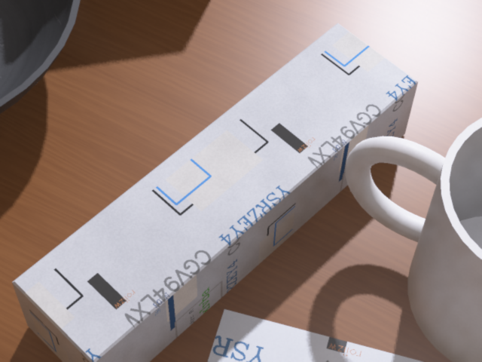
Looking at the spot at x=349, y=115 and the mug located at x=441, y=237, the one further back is the spot at x=349, y=115.
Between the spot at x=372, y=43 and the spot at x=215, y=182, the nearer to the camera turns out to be the spot at x=215, y=182.
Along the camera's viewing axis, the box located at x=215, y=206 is 40 centimetres out.
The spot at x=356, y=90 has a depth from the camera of 43 centimetres.
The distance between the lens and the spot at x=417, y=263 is 41 centimetres.
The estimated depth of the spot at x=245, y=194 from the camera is 41 centimetres.
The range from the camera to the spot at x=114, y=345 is 37 centimetres.
